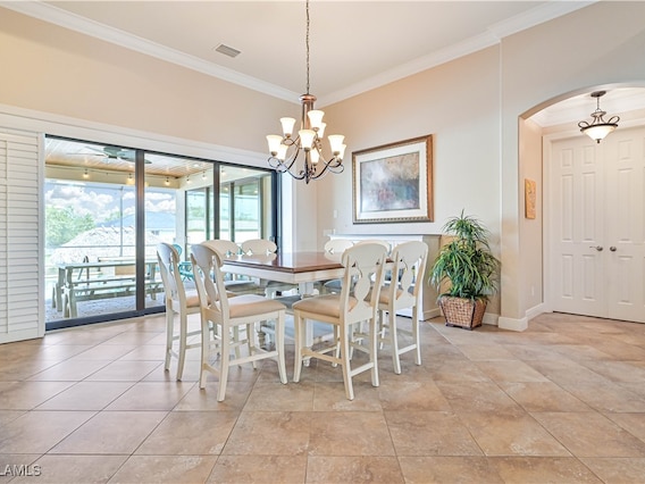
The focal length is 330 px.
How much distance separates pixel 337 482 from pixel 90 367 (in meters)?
2.27

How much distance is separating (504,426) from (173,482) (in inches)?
65.3

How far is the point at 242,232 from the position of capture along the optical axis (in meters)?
5.20

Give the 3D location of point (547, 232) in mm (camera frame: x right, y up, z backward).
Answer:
(3081, 132, -4474)

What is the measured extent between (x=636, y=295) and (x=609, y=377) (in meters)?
2.31

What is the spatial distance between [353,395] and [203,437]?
0.92 metres

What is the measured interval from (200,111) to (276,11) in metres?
1.78

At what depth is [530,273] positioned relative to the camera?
4185 millimetres

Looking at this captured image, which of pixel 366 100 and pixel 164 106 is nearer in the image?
pixel 164 106

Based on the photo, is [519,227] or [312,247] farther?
[312,247]

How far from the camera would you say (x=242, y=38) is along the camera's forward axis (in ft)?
12.6

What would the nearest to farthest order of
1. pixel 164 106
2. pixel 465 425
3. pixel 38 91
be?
1. pixel 465 425
2. pixel 38 91
3. pixel 164 106

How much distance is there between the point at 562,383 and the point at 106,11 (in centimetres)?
522

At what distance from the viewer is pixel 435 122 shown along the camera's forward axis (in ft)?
13.9

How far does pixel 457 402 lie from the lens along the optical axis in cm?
204

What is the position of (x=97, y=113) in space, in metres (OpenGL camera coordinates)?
(-2.50, 1.43, -3.69)

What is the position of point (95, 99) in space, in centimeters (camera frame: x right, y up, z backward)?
(-251, 158, -368)

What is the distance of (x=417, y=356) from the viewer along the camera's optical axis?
2.64 meters

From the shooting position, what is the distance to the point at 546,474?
4.65 feet

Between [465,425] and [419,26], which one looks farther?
[419,26]

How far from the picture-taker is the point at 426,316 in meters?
3.99

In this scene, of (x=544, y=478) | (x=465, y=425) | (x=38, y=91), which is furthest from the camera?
(x=38, y=91)

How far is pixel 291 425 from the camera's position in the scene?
181cm
